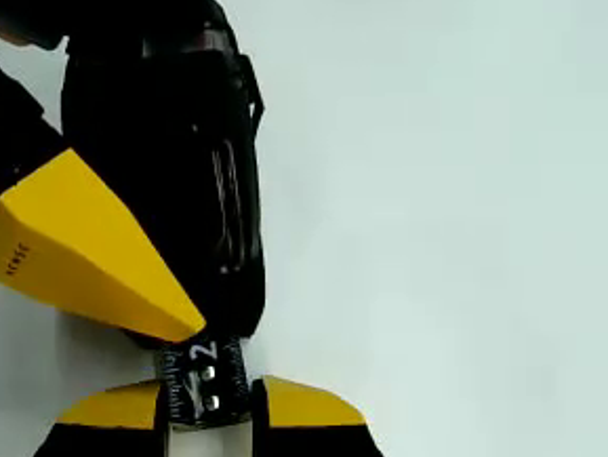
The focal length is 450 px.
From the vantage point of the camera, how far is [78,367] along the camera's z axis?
0.133 metres

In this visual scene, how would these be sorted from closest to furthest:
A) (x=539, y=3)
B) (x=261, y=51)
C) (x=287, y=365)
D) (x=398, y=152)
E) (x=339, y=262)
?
(x=287, y=365) → (x=339, y=262) → (x=398, y=152) → (x=261, y=51) → (x=539, y=3)

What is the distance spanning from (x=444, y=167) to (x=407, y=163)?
1.8cm

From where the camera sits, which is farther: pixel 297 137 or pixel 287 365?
pixel 297 137

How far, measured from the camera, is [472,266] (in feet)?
0.542

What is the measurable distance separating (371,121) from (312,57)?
52mm

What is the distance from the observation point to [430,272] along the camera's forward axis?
0.163 metres

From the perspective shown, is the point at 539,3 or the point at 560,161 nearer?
the point at 560,161

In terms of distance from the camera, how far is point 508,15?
266 mm

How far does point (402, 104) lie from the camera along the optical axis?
0.681 feet

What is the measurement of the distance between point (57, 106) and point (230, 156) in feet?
0.516

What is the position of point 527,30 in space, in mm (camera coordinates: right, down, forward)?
(161, -125, 258)

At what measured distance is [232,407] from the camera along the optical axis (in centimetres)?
11.6

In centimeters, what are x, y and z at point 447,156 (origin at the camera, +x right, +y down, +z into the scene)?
(6.5, -3.0, 19.2)

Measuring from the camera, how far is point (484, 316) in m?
0.155

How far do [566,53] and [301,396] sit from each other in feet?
0.916

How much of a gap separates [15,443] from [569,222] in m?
0.235

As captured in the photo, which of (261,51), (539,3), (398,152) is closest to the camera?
(398,152)

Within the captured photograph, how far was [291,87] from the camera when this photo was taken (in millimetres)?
208

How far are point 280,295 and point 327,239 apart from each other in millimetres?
29

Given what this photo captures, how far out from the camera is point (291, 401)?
0.098 metres

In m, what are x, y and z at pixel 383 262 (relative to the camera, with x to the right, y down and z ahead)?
(0.030, 0.013, 0.164)

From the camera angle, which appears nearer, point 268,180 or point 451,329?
point 451,329
